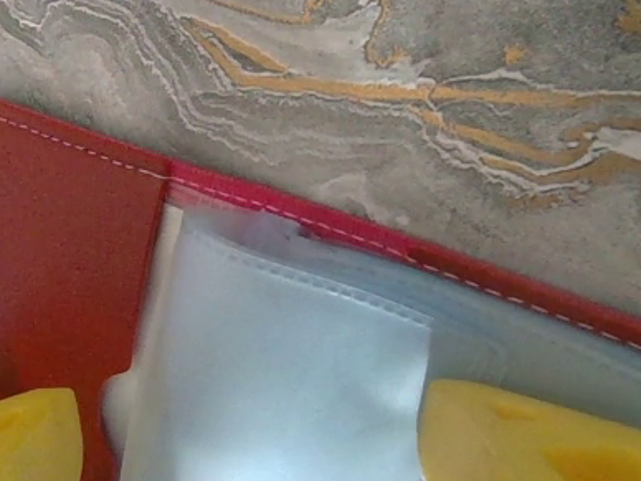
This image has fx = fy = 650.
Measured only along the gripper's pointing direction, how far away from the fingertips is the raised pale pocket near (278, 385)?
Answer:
11 mm
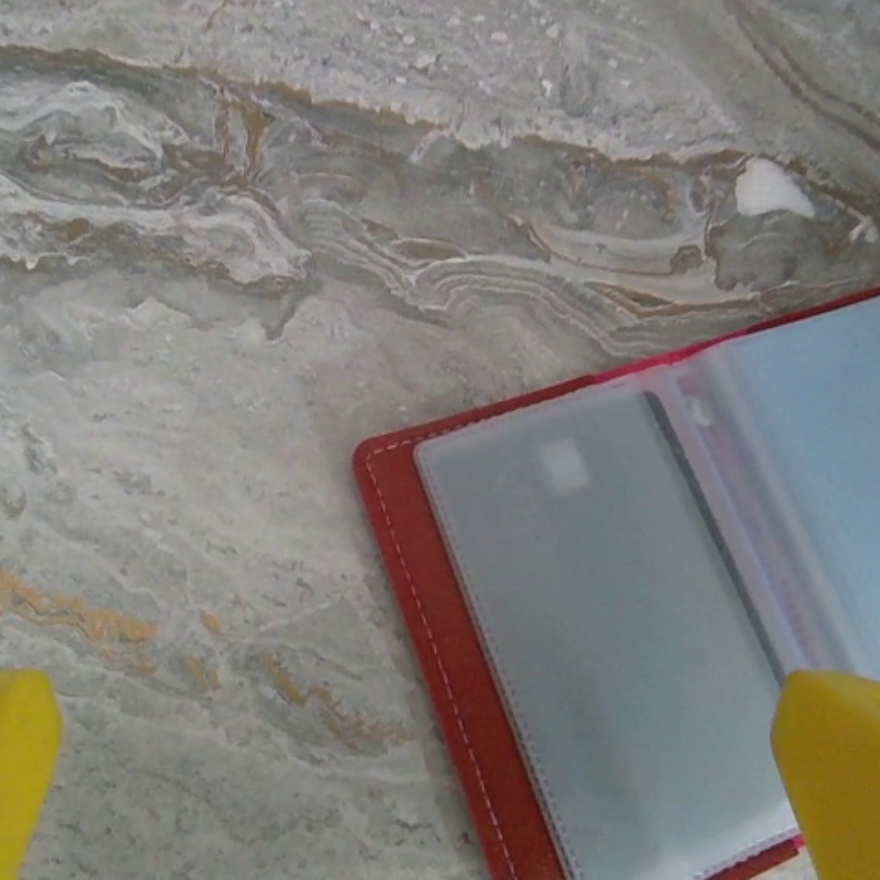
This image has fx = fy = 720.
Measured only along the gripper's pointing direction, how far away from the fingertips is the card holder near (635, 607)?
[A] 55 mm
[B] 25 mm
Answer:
A
